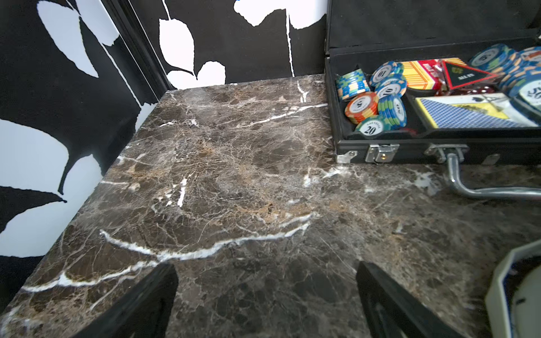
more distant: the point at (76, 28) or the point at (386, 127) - The point at (76, 28).
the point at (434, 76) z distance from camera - 0.259 m.
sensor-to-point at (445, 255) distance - 0.149 m.
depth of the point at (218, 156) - 0.259 m.
